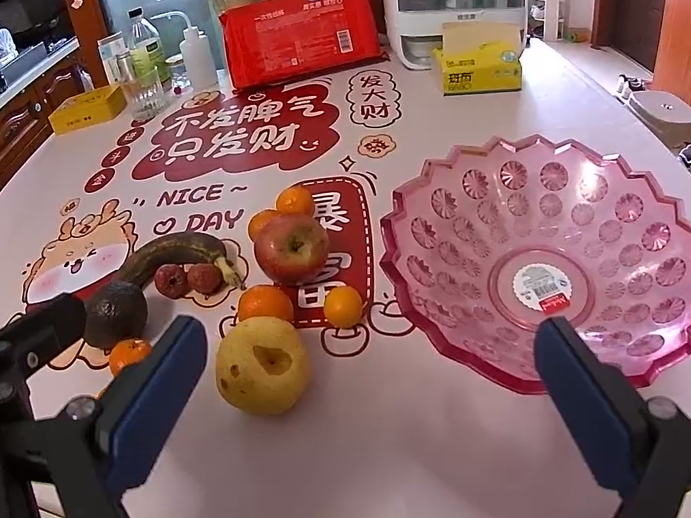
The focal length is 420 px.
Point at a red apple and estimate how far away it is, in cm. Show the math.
Location: (292, 249)
Endpoints: (266, 274), (318, 221)
Span in the image = √((318 − 266)² + (274 − 221)²) = 74 px
True span ≈ 6.3 cm
Depth = focal length × true span ÷ span in the image = 420 × 6.3 ÷ 74 = 35.8 cm
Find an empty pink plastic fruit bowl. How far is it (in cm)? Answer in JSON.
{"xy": [546, 261], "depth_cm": 36.0}
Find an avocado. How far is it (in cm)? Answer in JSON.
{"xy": [115, 313], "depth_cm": 30.5}
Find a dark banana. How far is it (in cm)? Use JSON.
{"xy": [175, 254], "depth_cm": 38.6}
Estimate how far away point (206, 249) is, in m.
0.39
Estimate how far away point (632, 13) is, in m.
2.51
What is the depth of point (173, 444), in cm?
25.3
